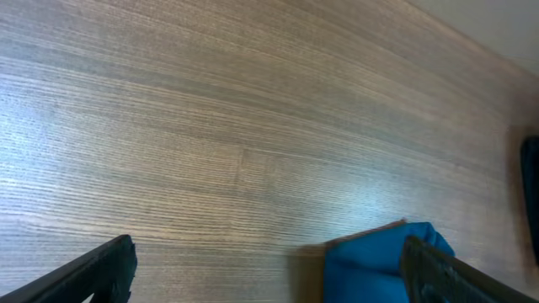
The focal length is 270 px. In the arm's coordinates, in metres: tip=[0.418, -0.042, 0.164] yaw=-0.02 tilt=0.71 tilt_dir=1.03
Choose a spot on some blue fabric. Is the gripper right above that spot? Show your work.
Blue fabric: at (362, 277)
Going straight down, the gripper lands at: (193, 212)
Gap right in the image ≈ 0.176 m
Gap up in the image ≈ -0.069 m
Image right, in the arm's axes = (cos(yaw), sin(yaw)) = (cos(-0.02), sin(-0.02)) = (1.000, -0.020)
Image up, in the arm's axes = (-sin(yaw), cos(yaw)) = (0.020, 1.000)
Move = gap right × image right + gap up × image up = 0.176 × (1.000, -0.020) + (-0.069) × (0.020, 1.000) = (0.175, -0.073) m
New position = tip + move = (0.418, -0.042) + (0.175, -0.073) = (0.593, -0.115) m
Length of the move = √(0.175² + (-0.073)²) = 0.190 m
Lined up (within 0.02 m)? 0.190 ≥ 0.02, so no
